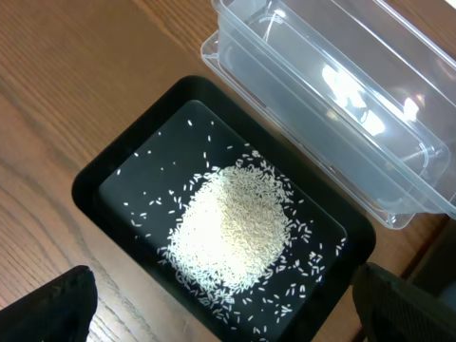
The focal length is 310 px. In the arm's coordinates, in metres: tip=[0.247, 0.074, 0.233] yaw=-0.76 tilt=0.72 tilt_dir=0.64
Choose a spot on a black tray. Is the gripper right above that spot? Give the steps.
Black tray: at (175, 132)
Going straight down, the gripper lands at: (187, 258)
Gap right in the picture: about -0.020 m
Gap up in the picture: about 0.141 m
Picture right, in the arm's axes = (cos(yaw), sin(yaw)) = (cos(-0.76), sin(-0.76)) = (0.725, -0.689)
Picture up, in the arm's axes = (-sin(yaw), cos(yaw)) = (0.689, 0.725)
Move = gap right * picture right + gap up * picture up = -0.020 * (0.725, -0.689) + 0.141 * (0.689, 0.725) = (0.083, 0.116) m
Goal = tip + move = (0.247, 0.074) + (0.083, 0.116) = (0.330, 0.190) m
Length of the move = sqrt(0.083^2 + 0.116^2) = 0.143 m
Lined up (within 0.02 m)? 0.143 >= 0.02, so no
